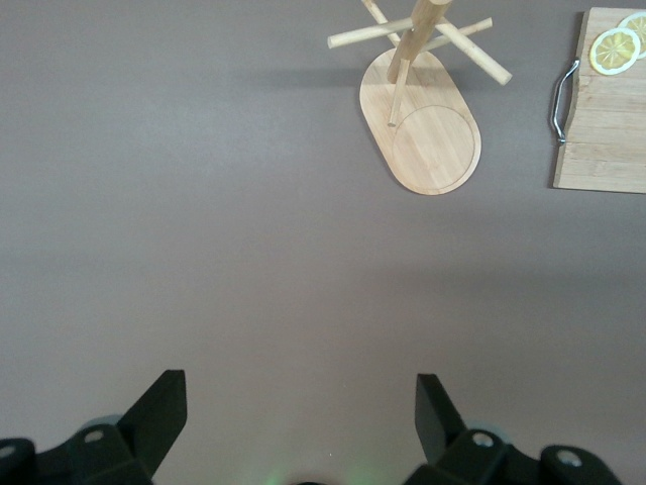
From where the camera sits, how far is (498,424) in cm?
66.4

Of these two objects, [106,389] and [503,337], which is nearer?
[503,337]

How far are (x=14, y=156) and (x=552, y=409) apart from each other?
0.971 meters

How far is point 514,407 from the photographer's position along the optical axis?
657 millimetres

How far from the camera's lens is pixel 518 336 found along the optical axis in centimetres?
63.1

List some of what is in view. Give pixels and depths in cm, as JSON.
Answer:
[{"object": "rack", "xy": [424, 136], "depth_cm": 56.8}]

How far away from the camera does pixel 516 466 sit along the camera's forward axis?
0.100 meters

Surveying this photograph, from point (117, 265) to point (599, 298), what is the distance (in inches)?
30.60

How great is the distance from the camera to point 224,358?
66.8 centimetres

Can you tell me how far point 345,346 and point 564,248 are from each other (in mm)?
376

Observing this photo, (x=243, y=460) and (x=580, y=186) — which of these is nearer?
(x=580, y=186)

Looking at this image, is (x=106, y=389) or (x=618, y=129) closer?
(x=618, y=129)

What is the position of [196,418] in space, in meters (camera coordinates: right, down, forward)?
(-0.232, 0.307, 0.695)

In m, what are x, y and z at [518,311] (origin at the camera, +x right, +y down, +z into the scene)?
(0.308, 0.104, 0.623)

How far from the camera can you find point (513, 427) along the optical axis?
0.664 m

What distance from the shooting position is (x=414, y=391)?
2.167 ft

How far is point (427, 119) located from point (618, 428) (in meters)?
0.607

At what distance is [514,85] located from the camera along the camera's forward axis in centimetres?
55.7
